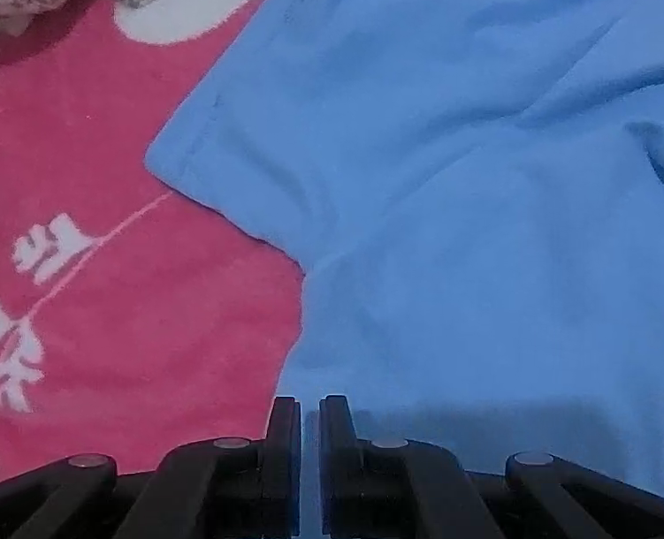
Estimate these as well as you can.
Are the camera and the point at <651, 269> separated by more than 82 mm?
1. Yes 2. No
1. Yes
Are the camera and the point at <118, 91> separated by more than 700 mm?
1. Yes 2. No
2. No
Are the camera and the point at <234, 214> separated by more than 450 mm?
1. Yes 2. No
2. No
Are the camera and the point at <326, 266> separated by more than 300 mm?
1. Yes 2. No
2. No
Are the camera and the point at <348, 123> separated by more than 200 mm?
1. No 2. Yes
2. Yes
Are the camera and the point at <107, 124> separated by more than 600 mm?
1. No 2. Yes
1. No
